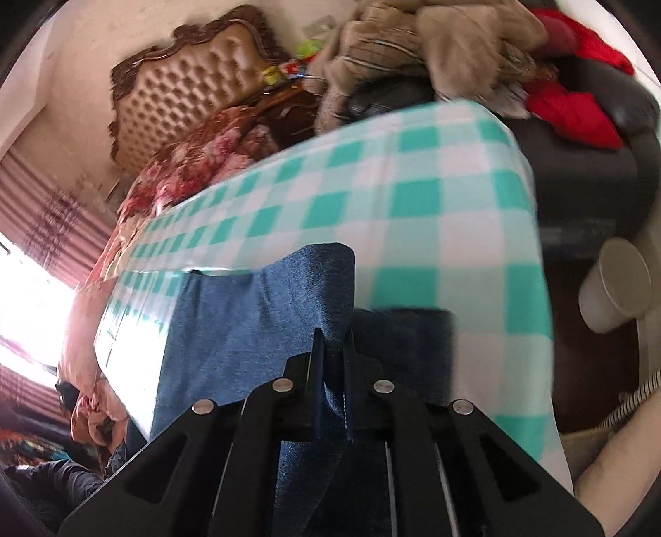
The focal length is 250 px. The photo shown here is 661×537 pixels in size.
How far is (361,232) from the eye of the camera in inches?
10.41

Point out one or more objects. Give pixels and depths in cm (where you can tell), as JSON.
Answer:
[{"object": "headboard", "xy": [181, 81], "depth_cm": 108.6}, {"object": "window", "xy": [29, 313]}, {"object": "checked cloth", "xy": [413, 207], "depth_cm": 24.6}]

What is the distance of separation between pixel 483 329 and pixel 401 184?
182mm

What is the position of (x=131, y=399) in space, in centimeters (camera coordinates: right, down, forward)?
(-42.6, 26.5, 36.4)

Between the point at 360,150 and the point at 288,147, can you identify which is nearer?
the point at 360,150

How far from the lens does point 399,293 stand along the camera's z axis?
0.211 metres

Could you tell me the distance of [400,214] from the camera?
250 mm

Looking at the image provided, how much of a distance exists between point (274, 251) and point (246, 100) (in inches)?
56.46

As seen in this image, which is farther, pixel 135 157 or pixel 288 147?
pixel 135 157

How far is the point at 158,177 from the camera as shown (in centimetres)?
143.3

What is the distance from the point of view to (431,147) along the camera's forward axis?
10.89 inches

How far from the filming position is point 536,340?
13.6cm

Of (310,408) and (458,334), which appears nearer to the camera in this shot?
(310,408)

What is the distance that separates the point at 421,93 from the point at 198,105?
1.577 meters

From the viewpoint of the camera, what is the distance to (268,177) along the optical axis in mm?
439

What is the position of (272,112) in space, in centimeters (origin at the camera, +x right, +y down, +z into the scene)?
(-27.5, -71.5, 95.1)

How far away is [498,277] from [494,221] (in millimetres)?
56

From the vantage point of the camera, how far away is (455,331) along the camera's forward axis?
0.173 metres
